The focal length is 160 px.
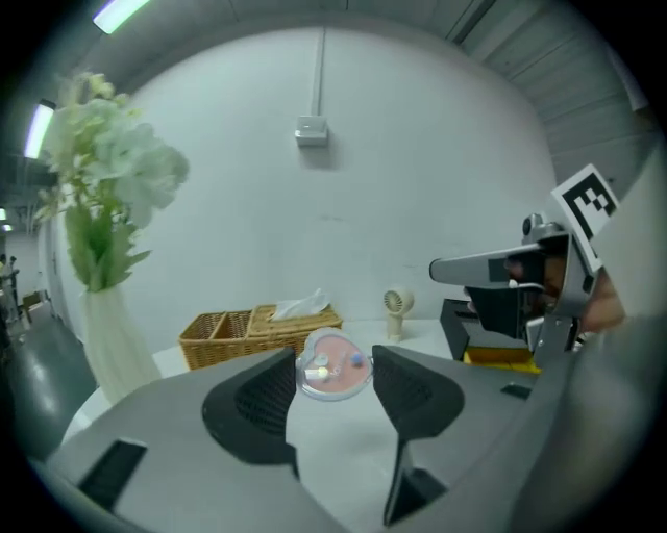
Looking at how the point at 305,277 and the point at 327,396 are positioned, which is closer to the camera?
the point at 327,396

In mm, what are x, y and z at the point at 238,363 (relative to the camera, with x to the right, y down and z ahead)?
(-55, 56, 74)

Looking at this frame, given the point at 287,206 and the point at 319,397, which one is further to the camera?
the point at 287,206

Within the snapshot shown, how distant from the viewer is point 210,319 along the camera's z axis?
30.1cm

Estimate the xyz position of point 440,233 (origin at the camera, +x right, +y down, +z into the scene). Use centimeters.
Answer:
(37.4, -11.8, 47.9)

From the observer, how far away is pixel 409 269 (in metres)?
0.49

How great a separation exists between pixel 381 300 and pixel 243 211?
51.7 cm

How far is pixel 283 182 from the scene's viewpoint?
1.376ft

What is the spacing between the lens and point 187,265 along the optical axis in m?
0.43

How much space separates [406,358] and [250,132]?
65.8 centimetres

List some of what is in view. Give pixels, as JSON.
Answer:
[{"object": "round pink compact", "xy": [334, 365]}]

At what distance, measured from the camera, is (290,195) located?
1.400 ft

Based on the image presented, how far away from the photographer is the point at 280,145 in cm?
39.9

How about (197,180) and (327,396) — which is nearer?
(327,396)

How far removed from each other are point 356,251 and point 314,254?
0.13m

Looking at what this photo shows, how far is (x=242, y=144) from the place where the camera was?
15.25 inches

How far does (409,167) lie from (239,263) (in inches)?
24.73

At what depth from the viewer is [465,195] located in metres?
0.46
